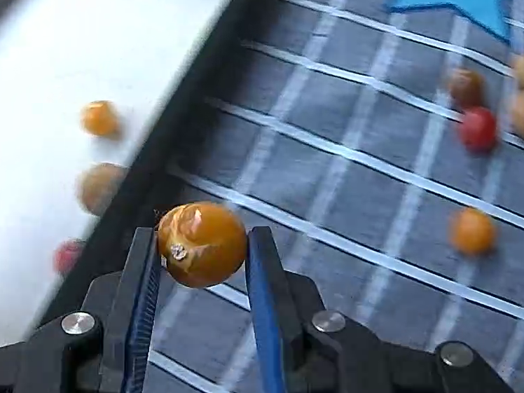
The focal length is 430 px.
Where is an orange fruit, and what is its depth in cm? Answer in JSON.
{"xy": [201, 237], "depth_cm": 10.8}
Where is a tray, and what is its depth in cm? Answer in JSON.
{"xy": [115, 7], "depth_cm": 28.4}
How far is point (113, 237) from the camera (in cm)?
20.0
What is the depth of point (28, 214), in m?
0.222
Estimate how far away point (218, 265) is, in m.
0.108
